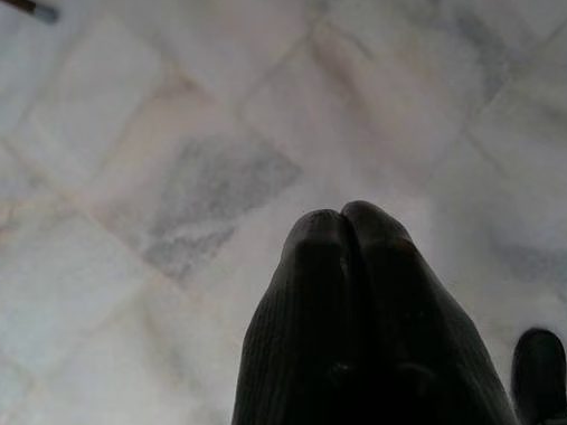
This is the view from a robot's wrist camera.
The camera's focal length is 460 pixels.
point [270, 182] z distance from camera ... 668 mm.
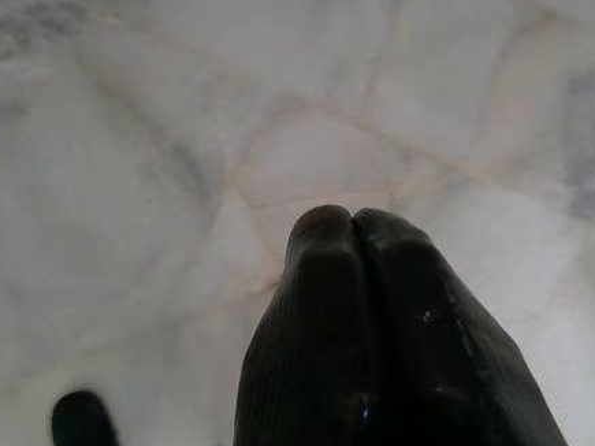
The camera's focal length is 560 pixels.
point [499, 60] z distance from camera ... 708 mm.
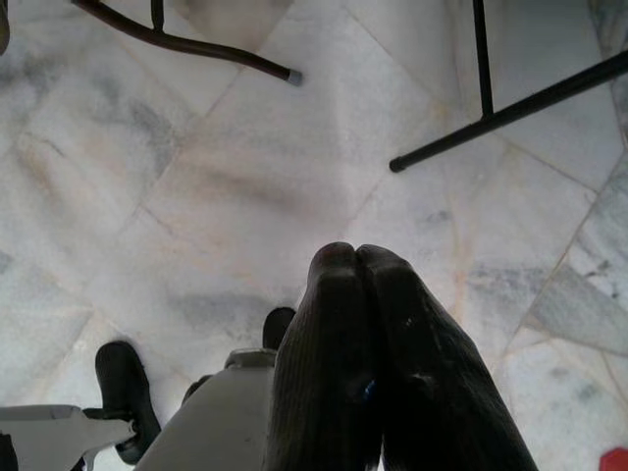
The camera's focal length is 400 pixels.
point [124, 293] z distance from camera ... 661 mm.
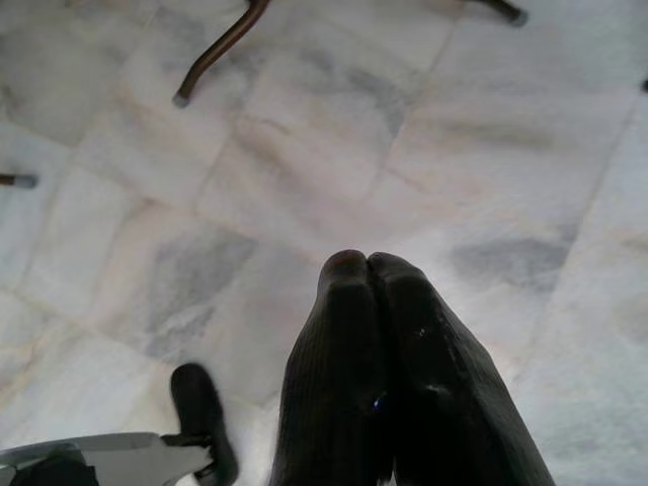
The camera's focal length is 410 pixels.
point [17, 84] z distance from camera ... 859 mm.
